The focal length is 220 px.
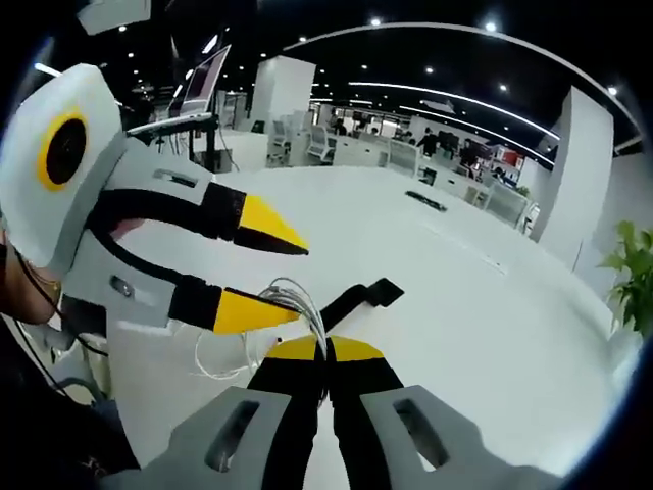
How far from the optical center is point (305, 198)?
0.492 m

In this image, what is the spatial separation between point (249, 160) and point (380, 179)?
1.556 metres

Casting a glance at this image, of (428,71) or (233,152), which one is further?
(428,71)

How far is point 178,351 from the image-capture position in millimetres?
138

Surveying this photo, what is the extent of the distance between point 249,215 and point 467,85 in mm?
4781

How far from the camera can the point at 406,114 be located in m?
4.397

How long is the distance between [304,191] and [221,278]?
1.171 ft

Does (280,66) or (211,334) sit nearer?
(211,334)

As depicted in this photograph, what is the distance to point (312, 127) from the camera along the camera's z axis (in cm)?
321.4

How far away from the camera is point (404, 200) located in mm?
645

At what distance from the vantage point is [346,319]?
21.3 cm

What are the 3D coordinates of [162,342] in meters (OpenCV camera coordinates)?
(-0.145, 0.089, 0.139)

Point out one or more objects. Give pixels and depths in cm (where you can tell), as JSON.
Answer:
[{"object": "white desk", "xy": [490, 337], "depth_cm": 20.4}, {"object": "black Velcro strap", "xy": [359, 297], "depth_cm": 20.3}, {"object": "plant", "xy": [637, 286]}, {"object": "white earphone cable", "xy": [302, 303]}]

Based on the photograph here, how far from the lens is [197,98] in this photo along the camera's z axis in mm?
514

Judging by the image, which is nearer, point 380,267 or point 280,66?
point 380,267

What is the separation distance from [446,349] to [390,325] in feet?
0.240

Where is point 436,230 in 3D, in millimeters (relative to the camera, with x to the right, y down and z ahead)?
(274, -34, 481)

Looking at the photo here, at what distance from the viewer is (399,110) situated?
4399 millimetres
